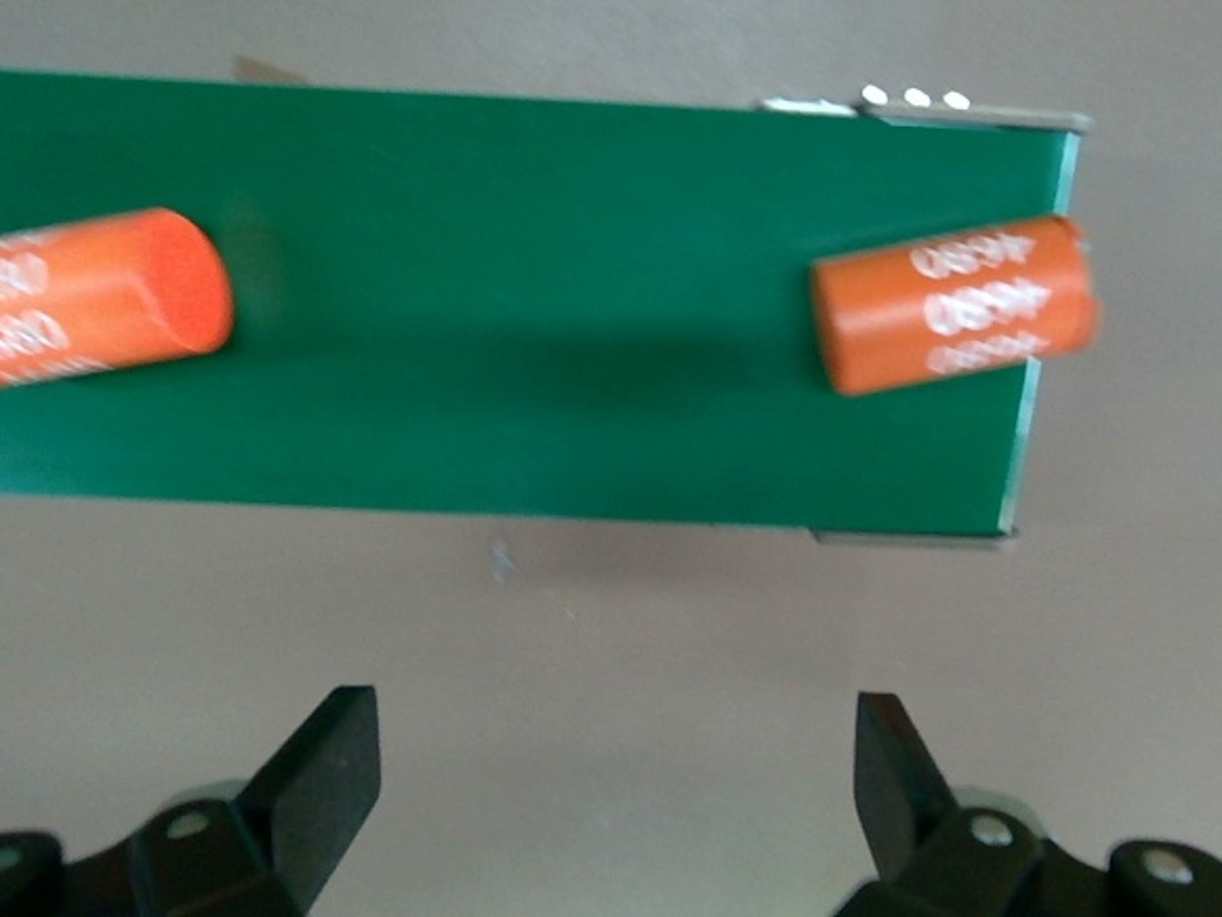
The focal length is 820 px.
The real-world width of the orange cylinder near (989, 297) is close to 46 mm.
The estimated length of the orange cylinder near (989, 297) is 90 mm.
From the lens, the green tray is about 284 mm away.
